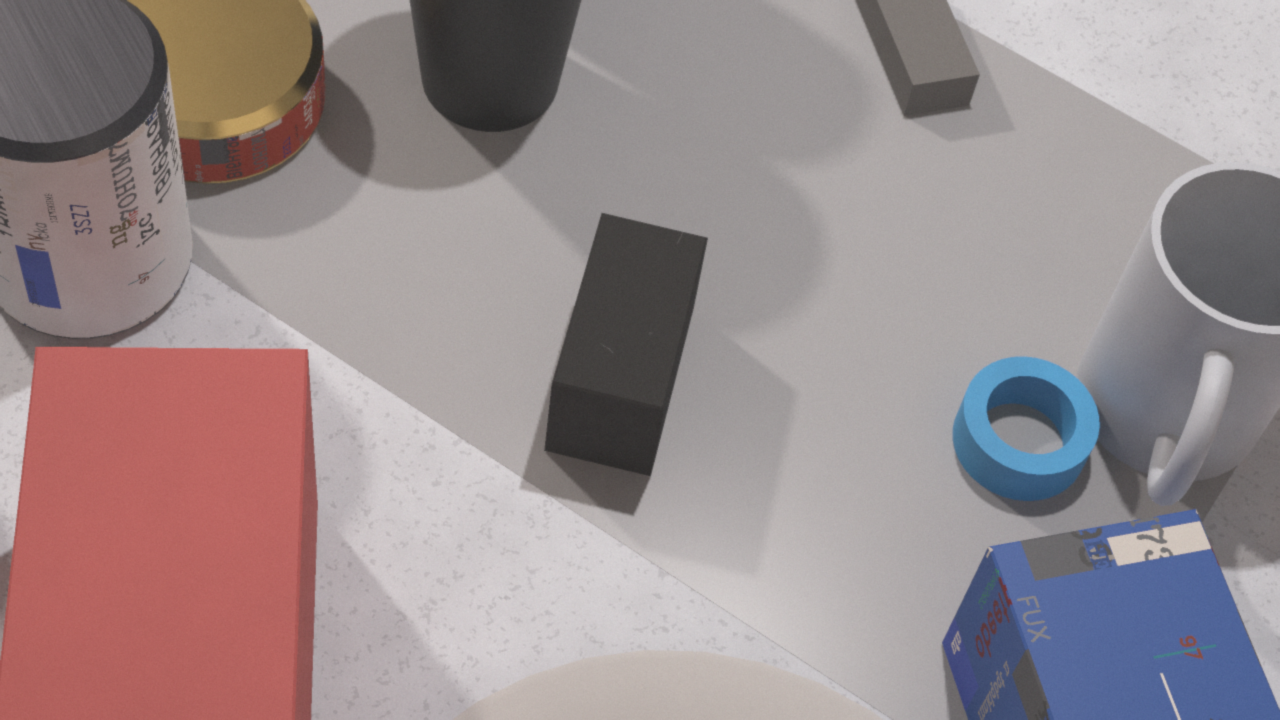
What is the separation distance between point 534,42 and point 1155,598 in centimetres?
29.6

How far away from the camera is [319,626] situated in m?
0.727

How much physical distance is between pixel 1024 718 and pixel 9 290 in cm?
36.8

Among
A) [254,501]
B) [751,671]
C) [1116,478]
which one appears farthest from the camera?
[1116,478]

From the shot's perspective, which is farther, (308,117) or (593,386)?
(308,117)

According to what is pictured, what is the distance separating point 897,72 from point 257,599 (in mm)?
367

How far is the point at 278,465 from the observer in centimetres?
64.5

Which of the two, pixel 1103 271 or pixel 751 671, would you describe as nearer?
pixel 751 671

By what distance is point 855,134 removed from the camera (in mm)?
859

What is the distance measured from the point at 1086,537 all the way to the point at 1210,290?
0.152 m

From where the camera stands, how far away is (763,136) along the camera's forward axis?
85.4 cm

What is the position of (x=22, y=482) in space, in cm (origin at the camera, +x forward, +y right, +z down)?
(63.5, -17.7, 3.5)

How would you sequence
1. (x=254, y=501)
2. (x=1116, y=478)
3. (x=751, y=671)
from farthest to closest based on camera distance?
1. (x=1116, y=478)
2. (x=751, y=671)
3. (x=254, y=501)

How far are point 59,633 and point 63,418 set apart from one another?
6.9 cm

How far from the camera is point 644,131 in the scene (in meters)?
0.850

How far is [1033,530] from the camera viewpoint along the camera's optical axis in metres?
0.771

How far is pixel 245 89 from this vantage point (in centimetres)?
79.9

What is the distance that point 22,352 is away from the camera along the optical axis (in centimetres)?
77.3

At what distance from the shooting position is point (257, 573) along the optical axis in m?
0.626

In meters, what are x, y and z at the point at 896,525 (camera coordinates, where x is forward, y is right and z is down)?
(0.767, 0.089, 0.057)

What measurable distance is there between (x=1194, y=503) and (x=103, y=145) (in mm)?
394

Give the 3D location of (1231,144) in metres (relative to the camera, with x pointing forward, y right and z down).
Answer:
(0.874, 0.234, -0.085)
